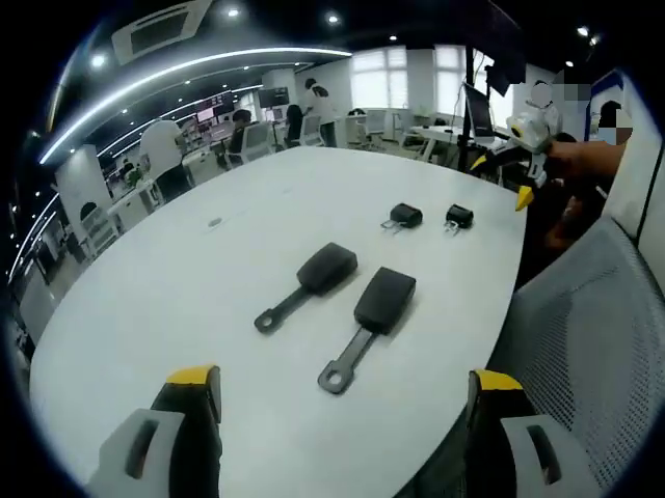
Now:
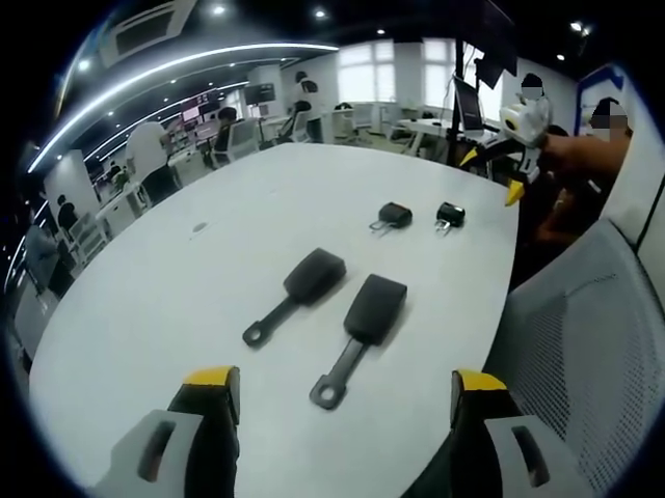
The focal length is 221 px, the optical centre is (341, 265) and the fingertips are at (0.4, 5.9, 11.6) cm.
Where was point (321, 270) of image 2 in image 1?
[333, 263]
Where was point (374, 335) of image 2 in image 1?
[383, 325]
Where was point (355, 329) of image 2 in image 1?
[365, 318]
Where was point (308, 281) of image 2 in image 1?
[320, 273]
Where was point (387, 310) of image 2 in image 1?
[397, 301]
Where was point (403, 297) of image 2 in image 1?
[412, 289]
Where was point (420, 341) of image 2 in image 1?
[428, 332]
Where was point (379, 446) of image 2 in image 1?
[385, 433]
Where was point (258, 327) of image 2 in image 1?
[269, 314]
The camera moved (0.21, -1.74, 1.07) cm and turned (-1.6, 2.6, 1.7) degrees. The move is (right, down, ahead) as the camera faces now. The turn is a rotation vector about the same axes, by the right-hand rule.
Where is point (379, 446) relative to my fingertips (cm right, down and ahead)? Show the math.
Same point in image 1: (385, 433)
Lens distortion: too large to triangulate
Depth: about 14.4 cm
Right of the camera: about 3.4 cm
Down from the camera: about 16.1 cm
From the fingertips = (right, down, depth) - fingertips = (3.4, 16.1, 14.4) - (0.4, 5.9, 11.6) = (3.0, 10.2, 2.8) cm
Between the fingers? no
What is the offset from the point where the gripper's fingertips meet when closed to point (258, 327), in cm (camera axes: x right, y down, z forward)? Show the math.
Same point in image 1: (269, 314)
Lens distortion: too large to triangulate
Depth: about 23.6 cm
Right of the camera: about -9.7 cm
Down from the camera: about 7.2 cm
From the fingertips = (right, down, depth) - fingertips = (-9.7, 7.2, 23.6) - (0.4, 5.9, 11.6) = (-10.1, 1.3, 12.0) cm
Between the fingers? no
